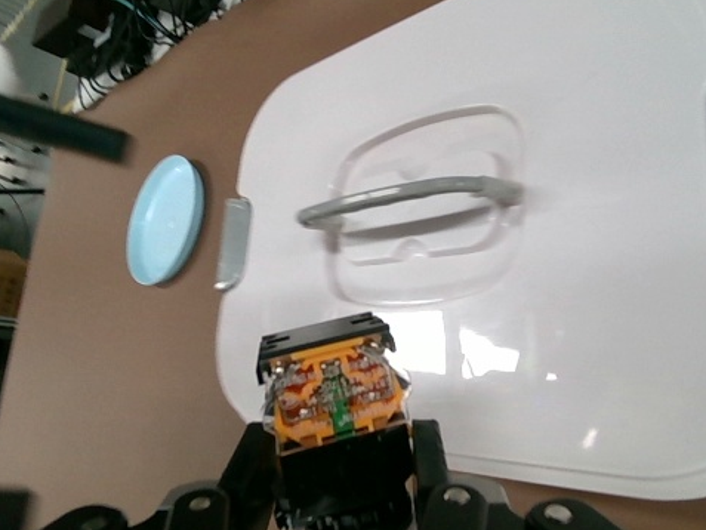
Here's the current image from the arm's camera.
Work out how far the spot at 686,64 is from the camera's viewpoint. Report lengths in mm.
203
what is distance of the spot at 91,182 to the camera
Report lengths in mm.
1096
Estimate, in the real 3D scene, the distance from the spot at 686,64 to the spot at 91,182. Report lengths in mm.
1089
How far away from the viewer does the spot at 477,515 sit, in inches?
4.4
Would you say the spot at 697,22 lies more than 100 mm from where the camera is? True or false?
True.
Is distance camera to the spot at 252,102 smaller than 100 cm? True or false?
True.
